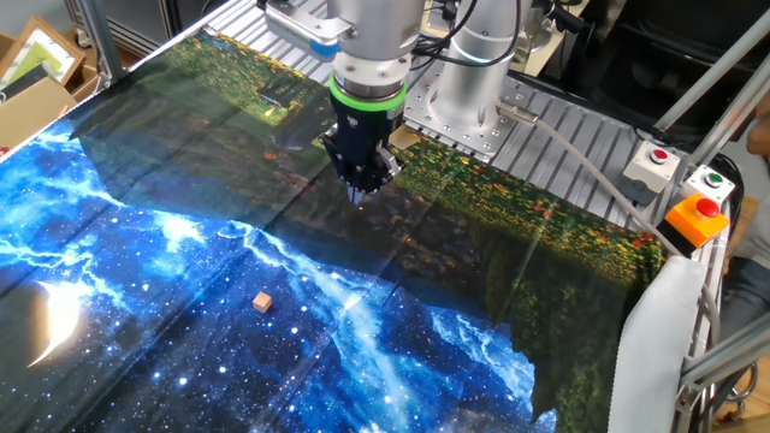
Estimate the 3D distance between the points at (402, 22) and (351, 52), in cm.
5.9
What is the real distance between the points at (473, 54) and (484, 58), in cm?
2.1
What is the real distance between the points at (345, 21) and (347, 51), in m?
0.033
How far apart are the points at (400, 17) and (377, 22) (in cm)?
2.2
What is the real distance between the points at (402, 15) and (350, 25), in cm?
5.0
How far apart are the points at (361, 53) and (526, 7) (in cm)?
52.8
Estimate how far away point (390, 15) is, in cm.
51.2
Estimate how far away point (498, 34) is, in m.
0.970
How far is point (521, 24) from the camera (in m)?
0.977
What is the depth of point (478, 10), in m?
0.951
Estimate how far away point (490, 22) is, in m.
0.954
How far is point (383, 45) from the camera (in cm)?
53.2
